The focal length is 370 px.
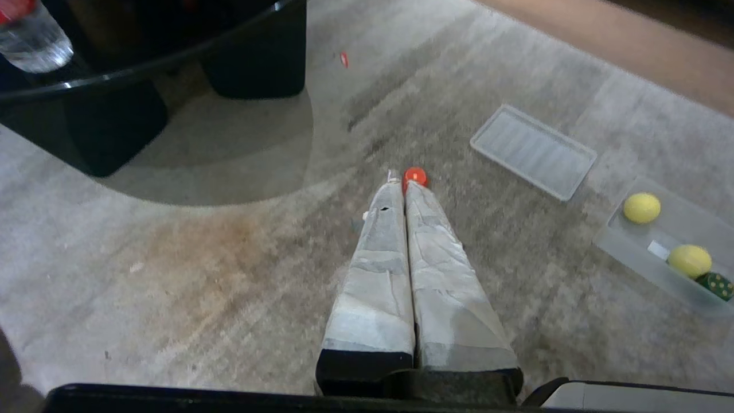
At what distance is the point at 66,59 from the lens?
437 millimetres

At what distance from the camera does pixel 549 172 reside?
2.943ft

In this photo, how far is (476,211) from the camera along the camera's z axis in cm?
84.0

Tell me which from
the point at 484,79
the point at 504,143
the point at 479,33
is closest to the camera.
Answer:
the point at 504,143

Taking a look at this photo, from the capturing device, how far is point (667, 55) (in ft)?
3.72

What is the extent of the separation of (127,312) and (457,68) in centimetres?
103.0

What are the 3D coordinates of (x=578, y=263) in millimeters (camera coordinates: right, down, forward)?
(446, 106, 779)

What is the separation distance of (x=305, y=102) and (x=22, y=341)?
78.9cm

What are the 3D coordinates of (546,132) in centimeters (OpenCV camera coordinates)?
(46.4, -21.0, 95.8)

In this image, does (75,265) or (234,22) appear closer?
(234,22)

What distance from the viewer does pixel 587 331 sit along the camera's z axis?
27.96 inches

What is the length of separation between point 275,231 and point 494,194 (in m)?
0.51

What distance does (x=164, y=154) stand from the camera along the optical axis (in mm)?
913

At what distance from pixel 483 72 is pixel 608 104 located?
1.155 ft

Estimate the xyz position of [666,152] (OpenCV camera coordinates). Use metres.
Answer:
(0.758, -0.156, 0.933)

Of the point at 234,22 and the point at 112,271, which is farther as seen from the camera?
the point at 112,271

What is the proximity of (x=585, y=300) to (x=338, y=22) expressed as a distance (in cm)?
106.1

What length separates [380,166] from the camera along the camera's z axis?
90.1 cm

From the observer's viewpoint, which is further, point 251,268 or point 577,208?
point 577,208

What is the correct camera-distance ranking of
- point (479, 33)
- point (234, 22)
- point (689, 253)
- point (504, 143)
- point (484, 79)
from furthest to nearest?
point (479, 33), point (484, 79), point (504, 143), point (689, 253), point (234, 22)

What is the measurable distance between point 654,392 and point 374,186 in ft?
1.97

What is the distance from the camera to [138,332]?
27.63 inches

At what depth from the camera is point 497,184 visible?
87.7cm
